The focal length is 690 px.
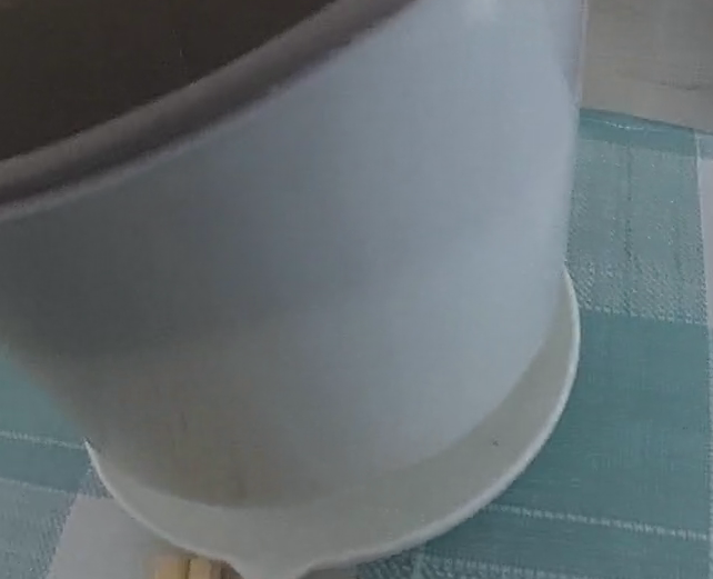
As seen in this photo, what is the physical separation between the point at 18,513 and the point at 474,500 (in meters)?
0.12

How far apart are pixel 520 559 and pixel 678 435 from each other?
0.05 meters

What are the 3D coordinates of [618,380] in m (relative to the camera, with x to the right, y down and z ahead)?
(0.060, 0.020, 0.150)

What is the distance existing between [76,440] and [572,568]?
12.6cm

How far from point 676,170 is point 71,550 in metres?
0.20

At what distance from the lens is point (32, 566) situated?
0.14 m

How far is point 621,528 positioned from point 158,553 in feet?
0.33

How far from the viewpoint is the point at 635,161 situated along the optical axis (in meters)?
0.20

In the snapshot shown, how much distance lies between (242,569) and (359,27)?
4.17 inches

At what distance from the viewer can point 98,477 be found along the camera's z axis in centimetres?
15.7

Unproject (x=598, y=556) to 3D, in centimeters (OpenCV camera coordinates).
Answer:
(4.8, 5.2, 12.3)

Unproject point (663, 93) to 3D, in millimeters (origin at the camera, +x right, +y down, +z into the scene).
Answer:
(444, -328, 959)

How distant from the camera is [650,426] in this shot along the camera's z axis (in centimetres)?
14.1

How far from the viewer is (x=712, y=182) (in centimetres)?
19.5

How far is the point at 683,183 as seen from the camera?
196mm

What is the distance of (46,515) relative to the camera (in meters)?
0.15

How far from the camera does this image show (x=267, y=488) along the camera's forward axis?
11.6cm

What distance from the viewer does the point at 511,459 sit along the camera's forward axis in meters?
0.12
